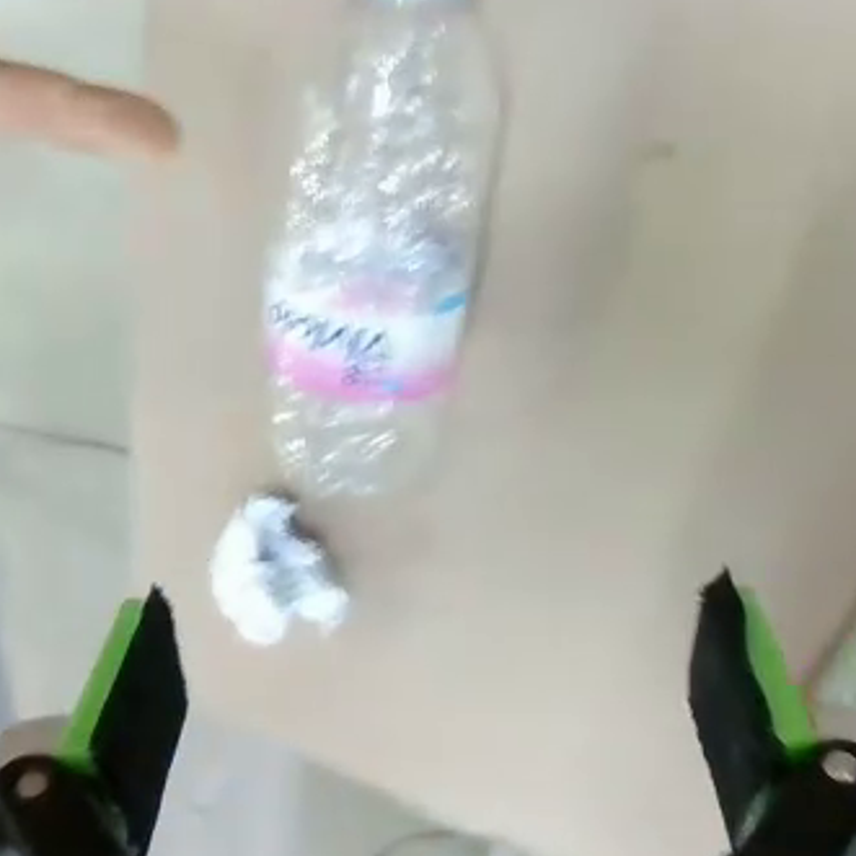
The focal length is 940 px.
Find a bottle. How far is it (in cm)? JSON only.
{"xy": [378, 252], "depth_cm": 24.5}
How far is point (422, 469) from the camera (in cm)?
32.5
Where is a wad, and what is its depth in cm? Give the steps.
Position in the image: (278, 572)
Opposite edges: (241, 510), (294, 625)
Size in the image = √((294 - 241)² + (625 - 510)²) = 127 px
Actual size ≈ 4.9 cm
Distance = focal length · actual size / size in the image = 940 · 4.9 / 127 = 36.3 cm
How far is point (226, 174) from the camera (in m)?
0.30
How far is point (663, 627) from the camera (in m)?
0.31
